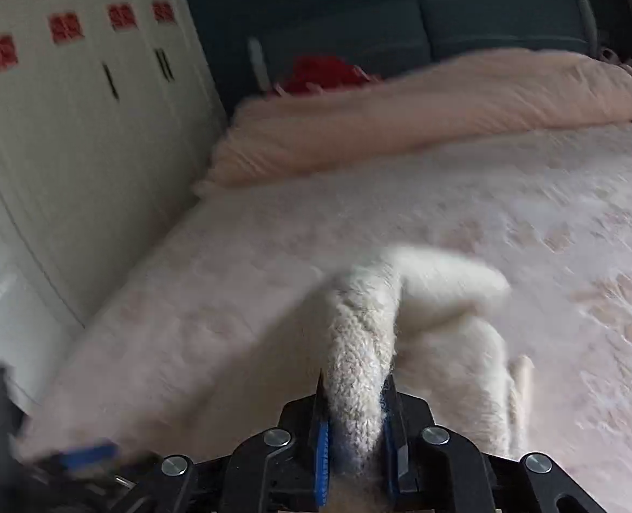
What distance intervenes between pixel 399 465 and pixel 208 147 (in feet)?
7.164

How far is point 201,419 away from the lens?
34.6cm

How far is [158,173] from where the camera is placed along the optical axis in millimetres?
1600

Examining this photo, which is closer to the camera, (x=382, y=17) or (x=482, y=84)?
(x=482, y=84)

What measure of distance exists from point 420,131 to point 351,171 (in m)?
0.241

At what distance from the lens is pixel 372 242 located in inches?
22.02

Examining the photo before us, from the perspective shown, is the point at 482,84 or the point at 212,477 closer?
the point at 212,477

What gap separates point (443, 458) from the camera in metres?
0.061

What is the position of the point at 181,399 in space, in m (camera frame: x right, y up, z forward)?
(-0.182, -0.181, 0.390)

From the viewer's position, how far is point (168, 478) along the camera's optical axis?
6.0 centimetres

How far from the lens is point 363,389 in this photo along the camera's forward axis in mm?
90

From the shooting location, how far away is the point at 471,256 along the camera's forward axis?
0.446 meters

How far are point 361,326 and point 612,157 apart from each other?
3.077 ft

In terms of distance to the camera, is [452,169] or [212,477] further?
[452,169]

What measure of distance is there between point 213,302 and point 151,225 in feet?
3.970

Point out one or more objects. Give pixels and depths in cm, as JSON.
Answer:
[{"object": "sweater", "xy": [359, 360], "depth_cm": 9.8}]

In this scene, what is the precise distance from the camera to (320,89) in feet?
4.112

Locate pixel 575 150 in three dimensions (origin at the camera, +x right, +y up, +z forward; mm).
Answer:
(684, 315, 682)
